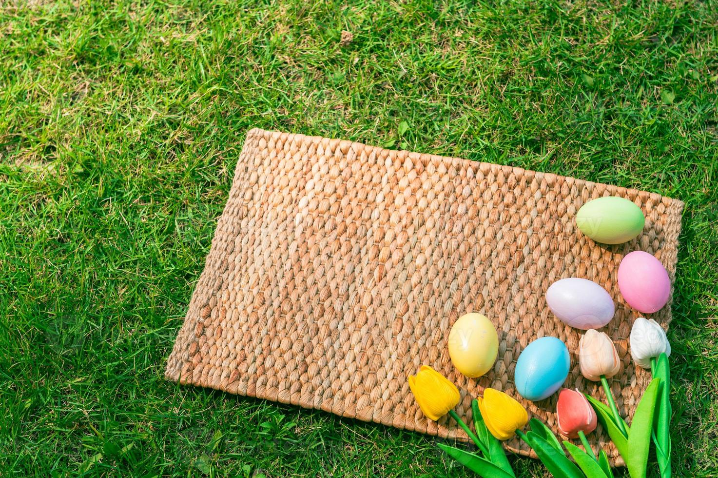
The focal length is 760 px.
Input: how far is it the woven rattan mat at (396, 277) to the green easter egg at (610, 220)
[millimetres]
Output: 193
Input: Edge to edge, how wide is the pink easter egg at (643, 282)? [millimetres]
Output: 42
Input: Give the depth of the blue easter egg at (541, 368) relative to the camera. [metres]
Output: 0.630
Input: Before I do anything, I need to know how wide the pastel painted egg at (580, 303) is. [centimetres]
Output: 4.1
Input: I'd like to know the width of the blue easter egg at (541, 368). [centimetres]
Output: 4.3
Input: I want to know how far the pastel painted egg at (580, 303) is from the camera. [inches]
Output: 25.4
